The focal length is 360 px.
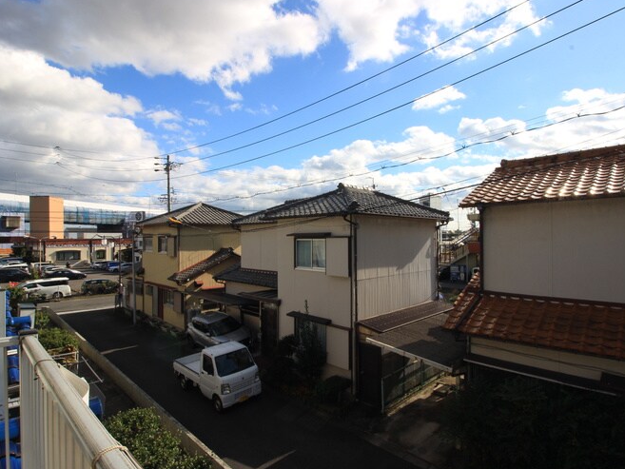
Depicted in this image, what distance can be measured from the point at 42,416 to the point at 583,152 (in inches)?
455

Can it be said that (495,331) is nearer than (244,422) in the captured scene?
Yes

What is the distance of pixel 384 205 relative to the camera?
1289cm

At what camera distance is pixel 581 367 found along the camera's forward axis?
264 inches

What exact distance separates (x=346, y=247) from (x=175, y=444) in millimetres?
6882

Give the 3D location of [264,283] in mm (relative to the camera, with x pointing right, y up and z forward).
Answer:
(-2129, -2223, 16012)

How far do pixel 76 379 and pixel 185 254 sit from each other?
1877 cm

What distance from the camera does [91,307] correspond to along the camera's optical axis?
27.5 meters

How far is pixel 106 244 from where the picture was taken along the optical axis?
5822cm

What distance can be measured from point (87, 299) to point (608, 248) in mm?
35276

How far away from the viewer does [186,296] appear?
19.4 meters

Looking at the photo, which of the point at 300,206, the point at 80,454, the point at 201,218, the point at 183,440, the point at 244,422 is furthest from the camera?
the point at 201,218

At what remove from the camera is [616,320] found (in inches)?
266

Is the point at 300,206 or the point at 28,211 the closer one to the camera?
the point at 300,206

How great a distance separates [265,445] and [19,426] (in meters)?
8.21

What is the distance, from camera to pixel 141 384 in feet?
43.5

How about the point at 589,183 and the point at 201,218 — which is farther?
the point at 201,218

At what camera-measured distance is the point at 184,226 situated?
801 inches

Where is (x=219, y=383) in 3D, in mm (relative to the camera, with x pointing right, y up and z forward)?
(-2897, -4646, 11103)

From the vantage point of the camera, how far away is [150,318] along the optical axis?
74.3 ft

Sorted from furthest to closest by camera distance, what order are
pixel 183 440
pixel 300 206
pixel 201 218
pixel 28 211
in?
pixel 28 211, pixel 201 218, pixel 300 206, pixel 183 440

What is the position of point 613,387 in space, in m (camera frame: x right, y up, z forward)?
(5.18, -2.65, 6.09)

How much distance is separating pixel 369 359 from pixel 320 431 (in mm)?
2522
